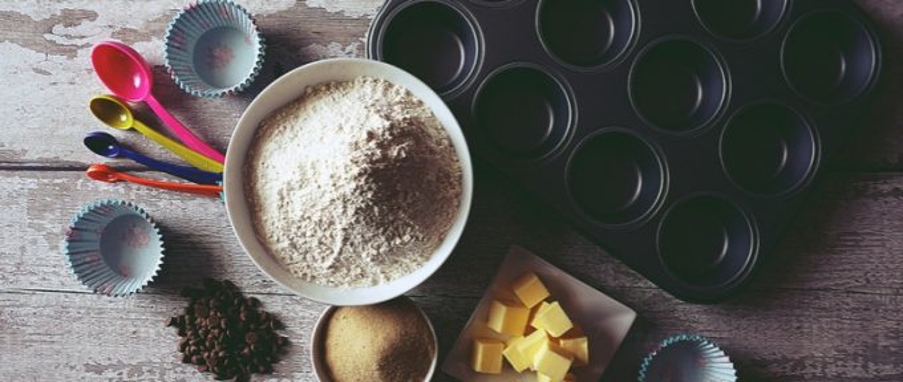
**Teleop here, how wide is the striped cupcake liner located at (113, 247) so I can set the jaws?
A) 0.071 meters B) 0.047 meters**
A

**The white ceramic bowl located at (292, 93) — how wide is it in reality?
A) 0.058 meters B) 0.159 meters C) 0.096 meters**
B

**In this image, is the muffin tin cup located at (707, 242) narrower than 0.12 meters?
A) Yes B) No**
A

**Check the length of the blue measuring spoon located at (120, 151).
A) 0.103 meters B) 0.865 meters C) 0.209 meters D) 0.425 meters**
A

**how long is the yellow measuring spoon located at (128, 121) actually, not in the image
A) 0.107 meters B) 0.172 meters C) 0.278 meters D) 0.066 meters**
A

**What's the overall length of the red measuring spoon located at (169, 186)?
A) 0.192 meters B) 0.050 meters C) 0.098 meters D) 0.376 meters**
C

